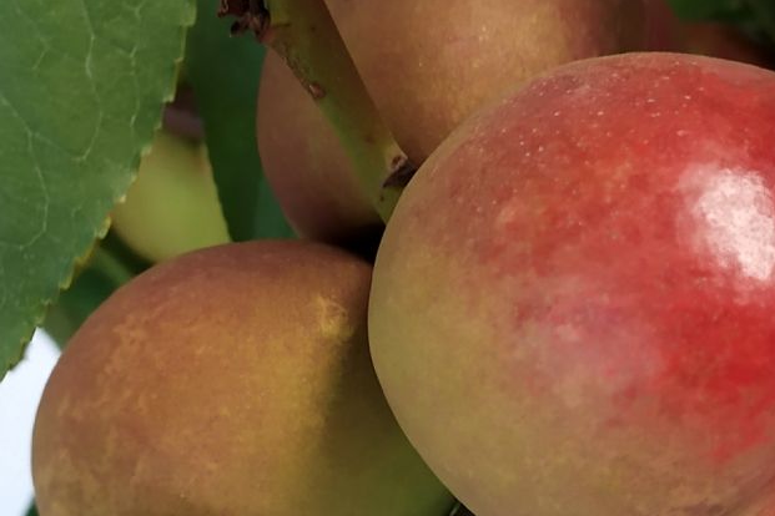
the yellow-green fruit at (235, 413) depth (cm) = 24.1
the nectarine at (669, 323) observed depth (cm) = 20.8
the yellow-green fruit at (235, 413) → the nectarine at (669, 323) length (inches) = 2.5
